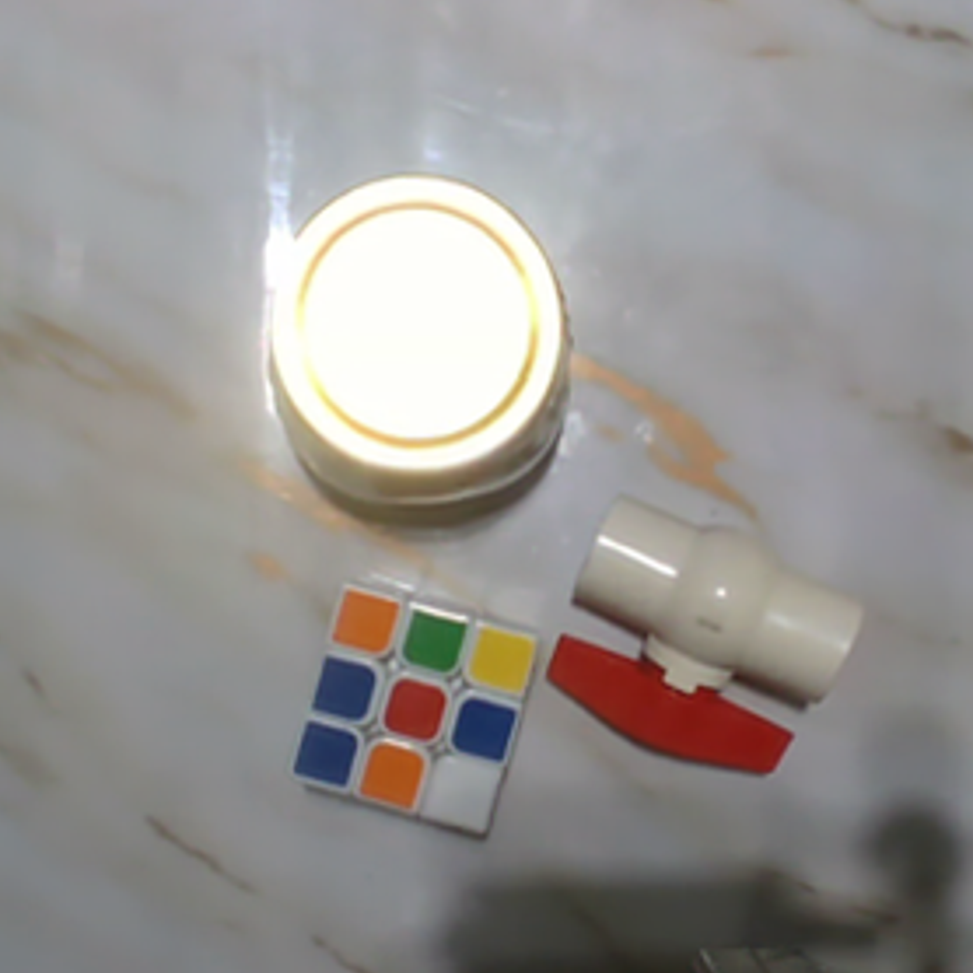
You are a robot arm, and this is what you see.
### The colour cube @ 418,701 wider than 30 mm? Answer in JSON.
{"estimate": true}

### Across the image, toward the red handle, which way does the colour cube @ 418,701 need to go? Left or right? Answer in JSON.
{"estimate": "right"}

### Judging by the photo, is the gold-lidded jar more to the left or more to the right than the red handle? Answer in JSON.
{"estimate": "left"}

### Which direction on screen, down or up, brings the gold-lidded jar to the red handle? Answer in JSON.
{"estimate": "down"}

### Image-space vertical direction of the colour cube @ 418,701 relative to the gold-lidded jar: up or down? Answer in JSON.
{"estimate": "down"}

